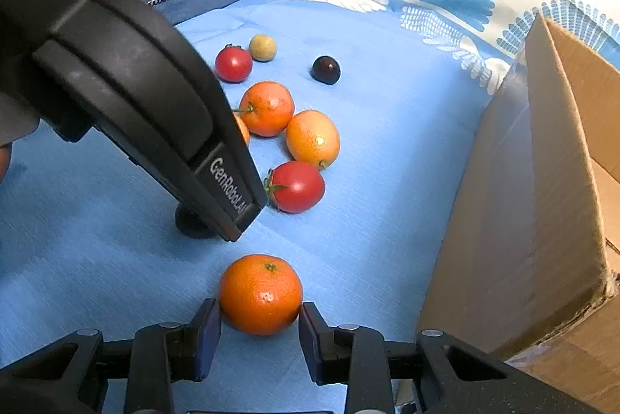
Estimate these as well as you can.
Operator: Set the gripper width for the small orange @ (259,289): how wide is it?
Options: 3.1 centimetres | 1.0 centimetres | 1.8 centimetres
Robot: 3.1 centimetres
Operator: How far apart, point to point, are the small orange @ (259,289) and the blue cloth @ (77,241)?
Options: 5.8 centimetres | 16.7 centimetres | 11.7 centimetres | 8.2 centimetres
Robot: 11.7 centimetres
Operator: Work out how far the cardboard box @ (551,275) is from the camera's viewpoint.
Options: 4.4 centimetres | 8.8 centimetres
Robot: 8.8 centimetres
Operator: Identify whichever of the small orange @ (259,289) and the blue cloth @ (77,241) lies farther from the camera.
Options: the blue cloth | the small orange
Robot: the blue cloth
